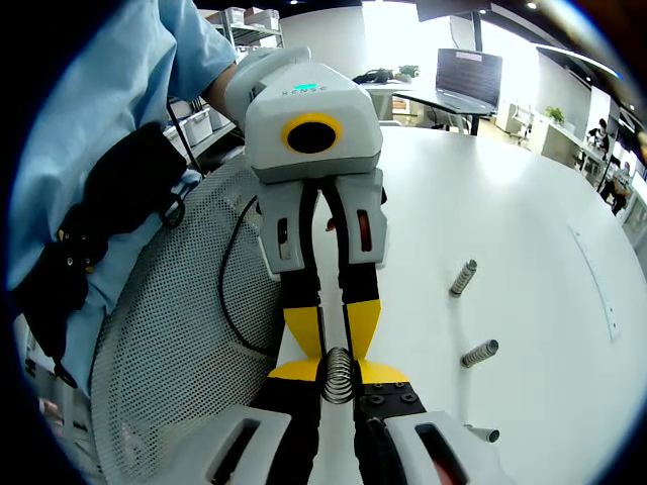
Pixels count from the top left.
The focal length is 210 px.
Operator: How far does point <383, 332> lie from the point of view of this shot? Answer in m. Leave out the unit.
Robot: 0.215
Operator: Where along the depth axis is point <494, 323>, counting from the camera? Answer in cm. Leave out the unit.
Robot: 19.5
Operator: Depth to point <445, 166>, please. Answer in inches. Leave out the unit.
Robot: 16.3
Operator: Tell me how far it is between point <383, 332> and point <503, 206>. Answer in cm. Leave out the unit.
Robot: 34.7
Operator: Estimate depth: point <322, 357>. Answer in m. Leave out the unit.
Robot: 0.123
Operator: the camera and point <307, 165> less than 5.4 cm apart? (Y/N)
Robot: N
